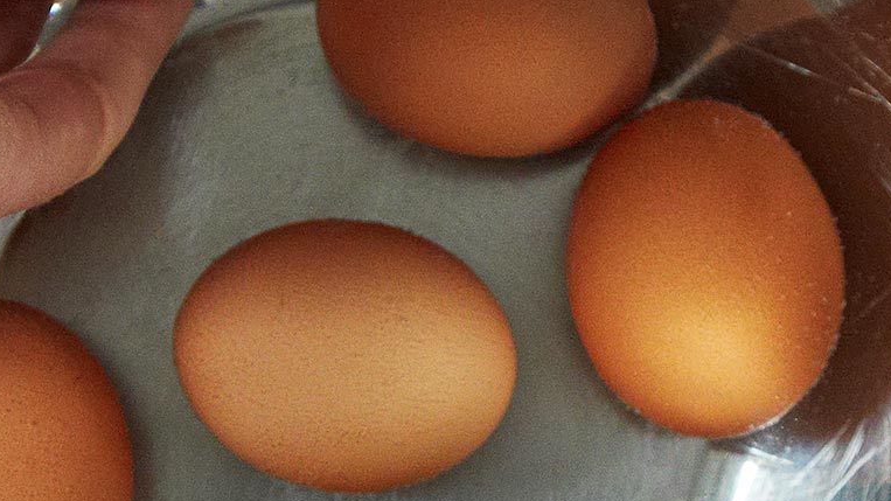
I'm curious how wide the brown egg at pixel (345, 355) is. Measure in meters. From the image, the width of the brown egg at pixel (345, 355) is estimated at 0.045 meters.
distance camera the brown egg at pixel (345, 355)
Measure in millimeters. Seen from the camera, the brown egg at pixel (345, 355) lies at a depth of 336 millimeters.
